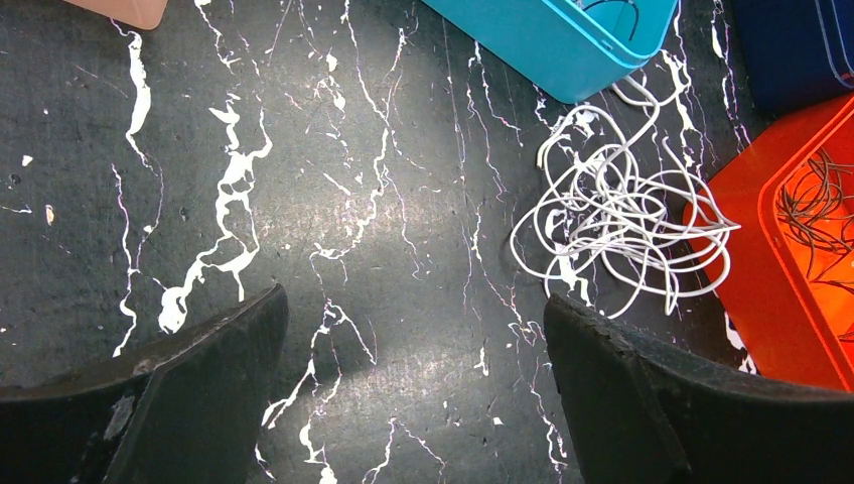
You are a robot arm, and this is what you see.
Seen from the wrist camera, the orange plastic tray at pixel [790, 313] is offset from the fingertips by 245 mm right.
